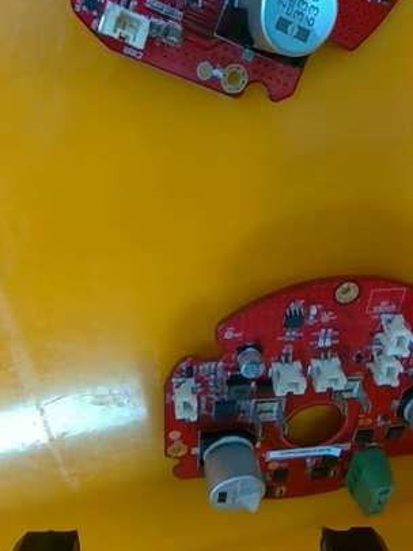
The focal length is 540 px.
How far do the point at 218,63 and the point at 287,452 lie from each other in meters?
0.115

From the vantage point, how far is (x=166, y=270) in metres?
0.140

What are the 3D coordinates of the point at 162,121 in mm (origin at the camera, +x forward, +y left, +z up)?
(124, 10, 35)

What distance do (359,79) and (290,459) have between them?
0.372ft

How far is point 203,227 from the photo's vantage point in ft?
0.449

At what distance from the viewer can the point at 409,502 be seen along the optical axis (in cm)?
19.1

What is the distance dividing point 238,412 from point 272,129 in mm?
79

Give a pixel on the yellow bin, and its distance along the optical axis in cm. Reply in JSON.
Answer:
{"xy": [12, 211], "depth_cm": 12.7}

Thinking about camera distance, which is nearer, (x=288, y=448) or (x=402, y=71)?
(x=402, y=71)

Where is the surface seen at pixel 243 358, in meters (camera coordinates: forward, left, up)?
(0.137, -0.010, -0.021)

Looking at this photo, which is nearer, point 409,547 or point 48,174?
point 48,174

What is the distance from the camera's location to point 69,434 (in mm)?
156

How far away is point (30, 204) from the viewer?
0.127 meters

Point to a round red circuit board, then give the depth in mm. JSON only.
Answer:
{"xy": [313, 396], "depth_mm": 154}

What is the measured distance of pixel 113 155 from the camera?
12.6 cm

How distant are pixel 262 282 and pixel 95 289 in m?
0.045

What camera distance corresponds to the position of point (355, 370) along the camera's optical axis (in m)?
0.152

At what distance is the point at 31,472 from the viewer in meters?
0.160

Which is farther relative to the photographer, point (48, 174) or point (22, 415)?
point (22, 415)
